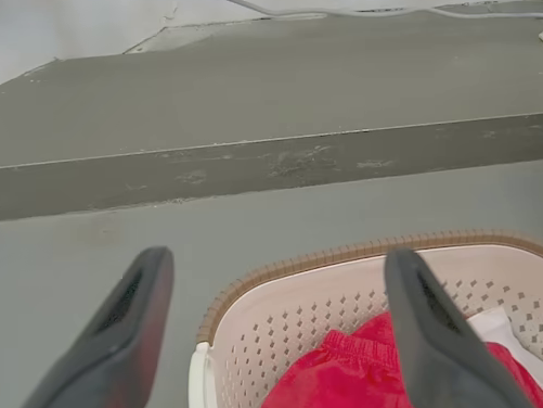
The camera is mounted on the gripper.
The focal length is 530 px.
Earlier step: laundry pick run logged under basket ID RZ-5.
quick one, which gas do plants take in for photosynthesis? Carbon dioxide
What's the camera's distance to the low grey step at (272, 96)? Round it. 0.68 m
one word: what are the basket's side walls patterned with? Holes
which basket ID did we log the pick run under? The pick run was logged under basket ID RZ-5.
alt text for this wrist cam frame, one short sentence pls A gripper reaches toward a plastic basket with clothing in it, beside a raised ledge.
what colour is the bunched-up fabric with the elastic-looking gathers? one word Red
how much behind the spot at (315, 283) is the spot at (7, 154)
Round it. 0.19 m
